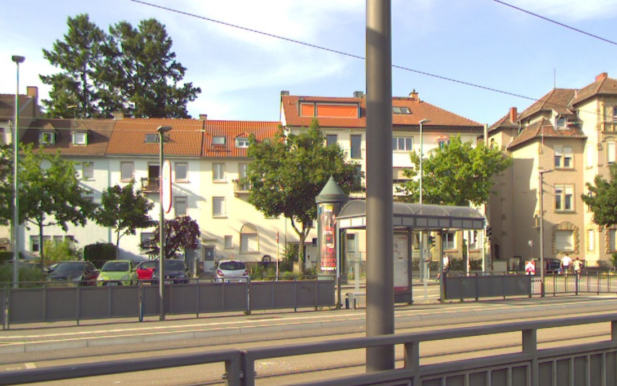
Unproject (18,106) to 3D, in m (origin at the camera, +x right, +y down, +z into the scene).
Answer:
(-25.57, -7.26, 49.19)

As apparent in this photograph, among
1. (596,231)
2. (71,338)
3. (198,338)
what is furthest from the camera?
(596,231)

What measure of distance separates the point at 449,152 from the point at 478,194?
654 centimetres

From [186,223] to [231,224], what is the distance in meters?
6.99

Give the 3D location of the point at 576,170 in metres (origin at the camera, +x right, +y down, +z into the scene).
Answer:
(25.46, -2.01, 53.72)

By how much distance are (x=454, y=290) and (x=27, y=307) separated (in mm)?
12978

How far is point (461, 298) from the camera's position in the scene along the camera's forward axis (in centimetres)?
1781

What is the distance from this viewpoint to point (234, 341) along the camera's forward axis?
1009 cm

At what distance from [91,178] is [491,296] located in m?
38.4

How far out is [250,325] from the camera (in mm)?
11426

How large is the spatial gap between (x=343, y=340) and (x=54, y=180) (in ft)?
63.6

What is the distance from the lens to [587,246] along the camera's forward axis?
5211cm

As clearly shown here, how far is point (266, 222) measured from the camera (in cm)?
4927

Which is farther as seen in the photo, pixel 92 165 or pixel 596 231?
pixel 596 231

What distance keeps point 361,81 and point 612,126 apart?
5754 cm

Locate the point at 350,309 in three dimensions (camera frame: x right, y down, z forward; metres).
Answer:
(1.07, 2.85, 13.93)

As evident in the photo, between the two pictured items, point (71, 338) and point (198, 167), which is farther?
point (198, 167)

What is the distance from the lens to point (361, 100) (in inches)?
86.3

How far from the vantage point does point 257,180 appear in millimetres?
39907

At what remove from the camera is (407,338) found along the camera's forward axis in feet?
33.3

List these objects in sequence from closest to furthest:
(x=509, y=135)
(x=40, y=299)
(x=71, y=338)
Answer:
(x=71, y=338) < (x=40, y=299) < (x=509, y=135)

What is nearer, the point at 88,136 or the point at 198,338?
the point at 198,338

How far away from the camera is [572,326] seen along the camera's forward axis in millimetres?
11747
